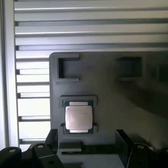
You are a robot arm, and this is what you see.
1. Along the viewing direction, how far away is the cpu at 78,119?
22.8cm
2. how far is it the spot at 40,48 to the cpu at 78,119
13.0cm
3. From this vantage point, how far off is the spot at 105,85?
24.4cm
4. Straight-line distance, the spot at 56,85 to the holder plate at 113,107?
10.0cm
5. Estimate how far the spot at 8,30 lies from the spot at 1,33 in the physical scene.
1.2cm
